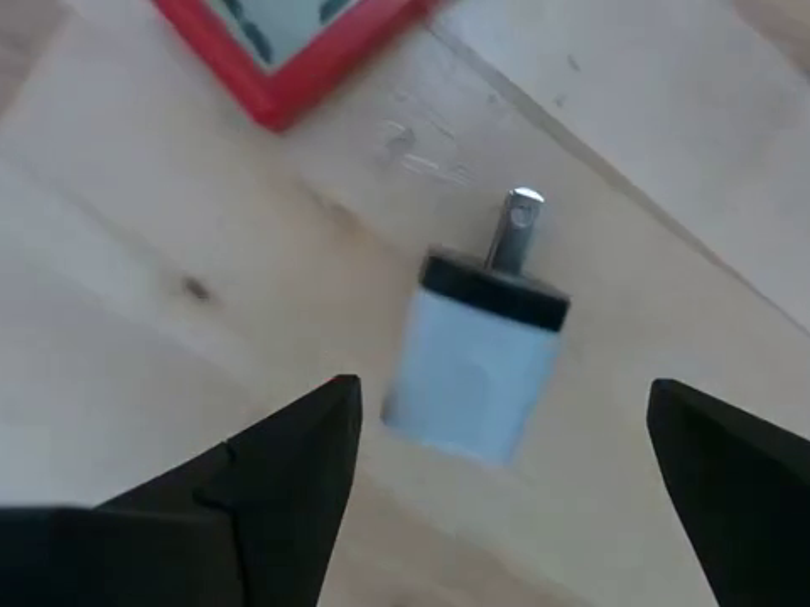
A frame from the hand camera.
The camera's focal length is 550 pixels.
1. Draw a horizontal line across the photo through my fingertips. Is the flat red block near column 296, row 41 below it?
No.
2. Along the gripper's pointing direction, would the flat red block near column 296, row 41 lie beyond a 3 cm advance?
No.
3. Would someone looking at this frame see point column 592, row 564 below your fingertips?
Yes.
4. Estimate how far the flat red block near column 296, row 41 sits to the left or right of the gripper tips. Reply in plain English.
The sideways correction needed to align the end effector with the flat red block near column 296, row 41 is 4.0 cm to the left.
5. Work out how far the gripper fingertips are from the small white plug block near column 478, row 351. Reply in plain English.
The distance separating the small white plug block near column 478, row 351 from the fingertips is 2.3 cm.
